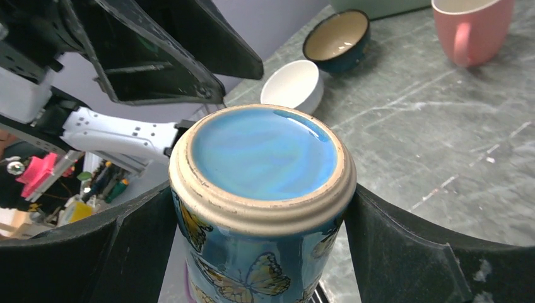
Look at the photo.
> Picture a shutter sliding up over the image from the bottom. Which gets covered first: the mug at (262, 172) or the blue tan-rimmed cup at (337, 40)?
the mug
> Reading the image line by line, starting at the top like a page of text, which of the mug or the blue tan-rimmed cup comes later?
the mug
